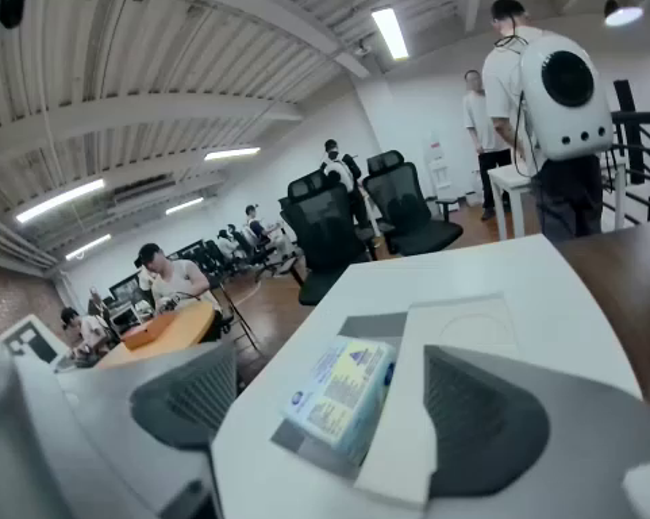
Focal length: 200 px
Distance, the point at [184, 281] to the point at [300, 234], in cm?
Roughly 98.9 centimetres

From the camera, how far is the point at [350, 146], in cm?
Roughly 357.2 centimetres

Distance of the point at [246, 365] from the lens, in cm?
Roughly 177.9 centimetres

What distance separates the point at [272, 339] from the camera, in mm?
Roughly 2038 millimetres

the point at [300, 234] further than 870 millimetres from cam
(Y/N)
Y

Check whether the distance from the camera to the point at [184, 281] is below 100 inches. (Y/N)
Y

